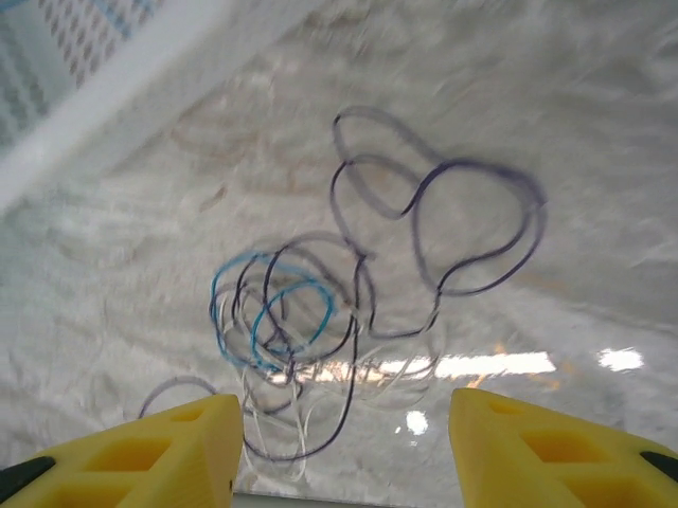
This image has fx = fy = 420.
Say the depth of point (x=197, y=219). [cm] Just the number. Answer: 25.5
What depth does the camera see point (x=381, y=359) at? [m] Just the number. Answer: 0.227
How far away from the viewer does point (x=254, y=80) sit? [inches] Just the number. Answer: 9.0
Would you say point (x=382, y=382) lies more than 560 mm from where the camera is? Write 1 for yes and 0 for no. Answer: 0
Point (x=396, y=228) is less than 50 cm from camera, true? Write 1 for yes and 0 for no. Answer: 1
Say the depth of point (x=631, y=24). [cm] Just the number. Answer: 16.7
